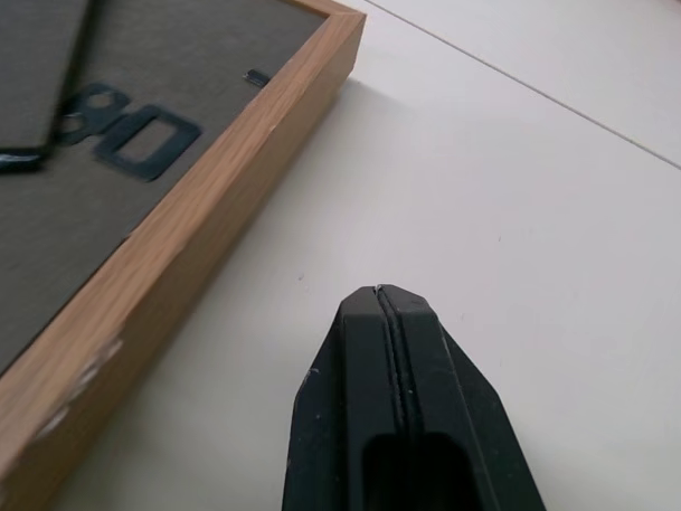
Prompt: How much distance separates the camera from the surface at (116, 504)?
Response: 85 millimetres.

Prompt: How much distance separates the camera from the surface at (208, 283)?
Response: 118 millimetres.

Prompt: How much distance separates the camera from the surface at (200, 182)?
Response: 103 millimetres.

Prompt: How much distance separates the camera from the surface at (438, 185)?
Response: 158 millimetres.

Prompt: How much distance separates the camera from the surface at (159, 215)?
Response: 96 millimetres.

